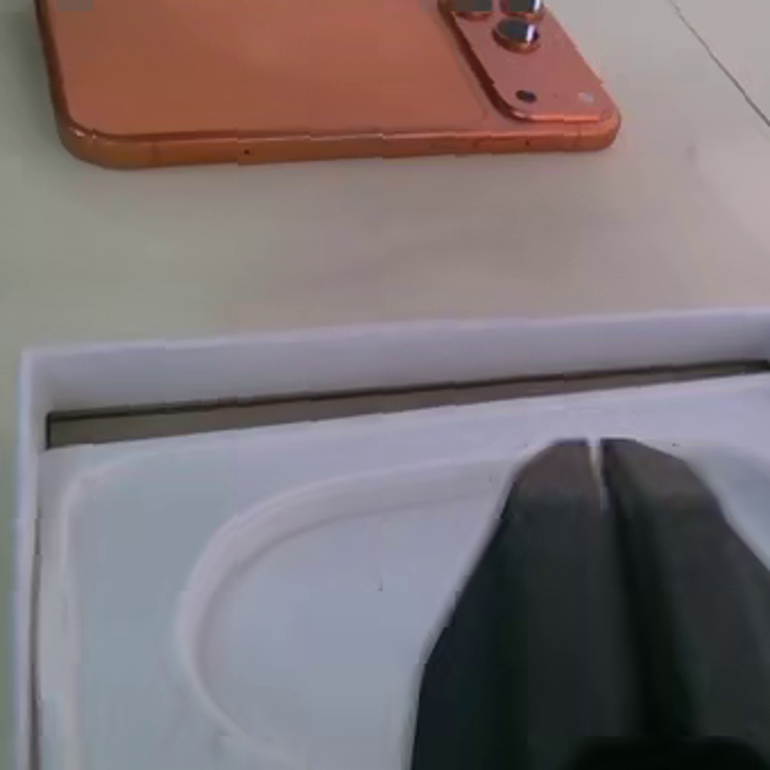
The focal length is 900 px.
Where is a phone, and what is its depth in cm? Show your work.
Location: (485, 87)
Endpoints: (48, 69), (589, 69)
Size in pixels = 589 - 48 = 541 px
True size ≈ 16.7 cm
Distance = focal length * true size / size in pixels = 900 * 16.7 / 541 = 27.8 cm
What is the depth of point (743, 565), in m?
0.069
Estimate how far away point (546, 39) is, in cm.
30.6
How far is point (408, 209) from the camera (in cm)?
25.5
